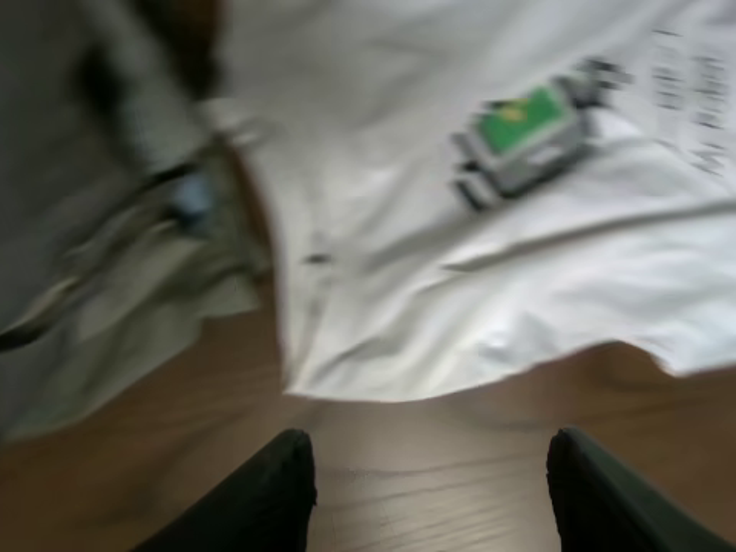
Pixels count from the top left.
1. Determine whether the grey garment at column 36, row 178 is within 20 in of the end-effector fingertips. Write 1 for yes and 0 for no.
1
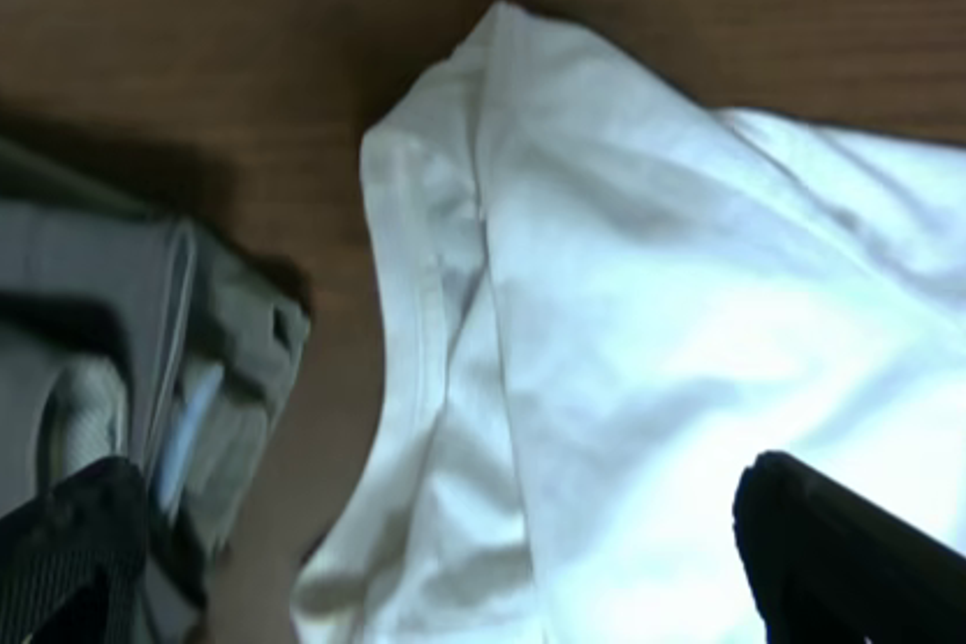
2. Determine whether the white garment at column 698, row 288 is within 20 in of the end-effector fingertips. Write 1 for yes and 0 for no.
1
